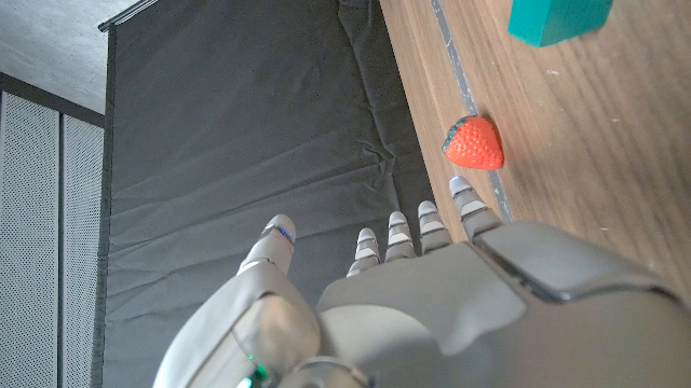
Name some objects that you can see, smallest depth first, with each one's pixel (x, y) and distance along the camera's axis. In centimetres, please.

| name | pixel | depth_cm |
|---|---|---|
| red toy strawberry | [472, 142] | 20.4 |
| black cloth curtain | [226, 118] | 63.1 |

